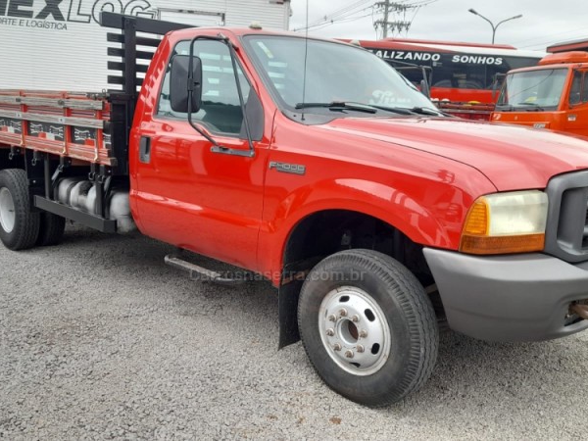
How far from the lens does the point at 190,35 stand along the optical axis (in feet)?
13.6

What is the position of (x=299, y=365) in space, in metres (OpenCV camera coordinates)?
(0.03, 0.86, 3.59)

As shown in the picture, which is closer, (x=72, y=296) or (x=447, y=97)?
(x=72, y=296)

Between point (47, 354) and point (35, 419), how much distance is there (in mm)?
776

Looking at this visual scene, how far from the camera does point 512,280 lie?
102 inches

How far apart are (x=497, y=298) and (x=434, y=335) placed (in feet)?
1.31

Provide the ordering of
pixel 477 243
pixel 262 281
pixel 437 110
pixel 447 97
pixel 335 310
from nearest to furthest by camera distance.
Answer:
pixel 477 243, pixel 335 310, pixel 437 110, pixel 262 281, pixel 447 97

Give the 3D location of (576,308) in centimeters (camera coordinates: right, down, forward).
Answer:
(128, 40, 277)

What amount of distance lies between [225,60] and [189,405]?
2121mm

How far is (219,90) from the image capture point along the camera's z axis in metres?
3.85

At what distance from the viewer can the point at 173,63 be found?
3.66m

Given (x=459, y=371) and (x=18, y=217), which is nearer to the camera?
(x=459, y=371)

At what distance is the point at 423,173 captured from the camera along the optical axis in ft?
9.02

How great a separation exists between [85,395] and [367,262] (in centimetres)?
163

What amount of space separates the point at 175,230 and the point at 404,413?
6.61 feet

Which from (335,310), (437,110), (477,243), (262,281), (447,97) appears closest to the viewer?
(477,243)

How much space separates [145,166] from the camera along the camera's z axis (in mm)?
4340

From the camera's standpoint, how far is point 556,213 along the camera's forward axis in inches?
106

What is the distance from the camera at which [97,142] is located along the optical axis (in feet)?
15.3

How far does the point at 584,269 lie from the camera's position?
2712 millimetres

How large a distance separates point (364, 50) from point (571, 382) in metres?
2.61

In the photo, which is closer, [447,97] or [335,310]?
[335,310]

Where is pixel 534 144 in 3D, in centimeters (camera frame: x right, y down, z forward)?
(119, -38, 301)
